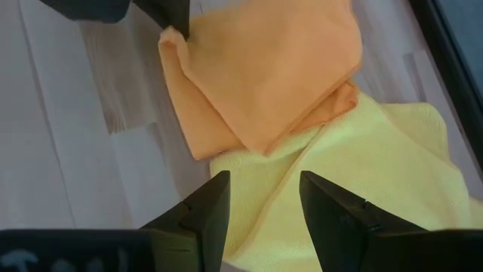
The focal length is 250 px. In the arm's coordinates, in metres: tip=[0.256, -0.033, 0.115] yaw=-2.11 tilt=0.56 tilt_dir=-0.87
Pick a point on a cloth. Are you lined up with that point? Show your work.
Cloth: pixel (378, 151)
Where the gripper would land: (227, 179)
Error right in the image ≈ 0.165 m
Error up in the image ≈ 0.031 m
Image right, in the arm's axes = (cos(yaw), sin(yaw)) = (cos(-2.11), sin(-2.11)) = (-0.513, -0.858)
Image up, in the arm's axes = (-sin(yaw), cos(yaw)) = (0.858, -0.513)
Move = error right * image right + error up * image up = 0.165 * (-0.513, -0.858) + 0.031 * (0.858, -0.513) = (-0.058, -0.157) m
New position = tip + move = (0.256, -0.033) + (-0.058, -0.157) = (0.198, -0.190) m
Distance to move = sqrt((-0.058)^2 + (-0.157)^2) = 0.167 m
Lined up (within 0.02 m)? 0.167 >= 0.02, so no
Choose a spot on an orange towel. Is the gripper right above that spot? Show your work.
Orange towel: pixel (259, 71)
Where the gripper would land: (227, 179)
Error right in the image ≈ 0.031 m
Error up in the image ≈ 0.110 m
Image right, in the arm's axes = (cos(yaw), sin(yaw)) = (cos(-2.11), sin(-2.11)) = (-0.513, -0.858)
Image up, in the arm's axes = (-sin(yaw), cos(yaw)) = (0.858, -0.513)
Move = error right * image right + error up * image up = 0.031 * (-0.513, -0.858) + 0.110 * (0.858, -0.513) = (0.078, -0.083) m
New position = tip + move = (0.256, -0.033) + (0.078, -0.083) = (0.334, -0.116) m
Distance to move = sqrt(0.078^2 + (-0.083)^2) = 0.114 m
Lined up (within 0.02 m)? 0.114 >= 0.02, so no
